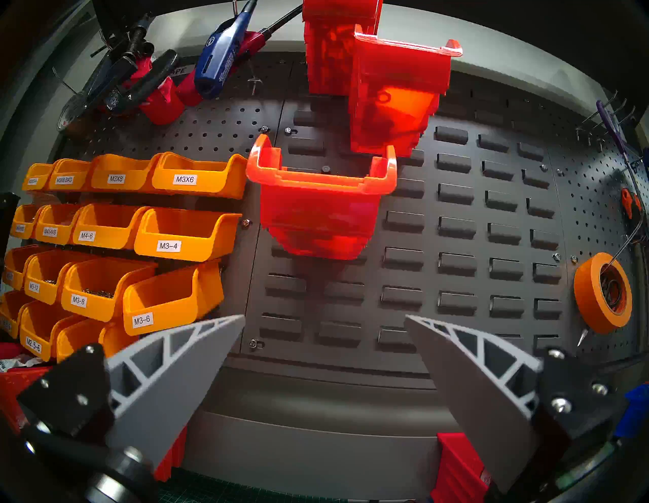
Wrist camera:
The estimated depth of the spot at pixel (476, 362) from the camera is 2.7 inches.
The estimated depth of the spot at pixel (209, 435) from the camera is 9.7 inches.
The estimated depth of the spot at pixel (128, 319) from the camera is 8.9 inches.
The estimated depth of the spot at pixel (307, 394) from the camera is 11.2 inches.
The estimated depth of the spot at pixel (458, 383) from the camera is 3.0 inches.
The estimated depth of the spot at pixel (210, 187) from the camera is 10.0 inches.
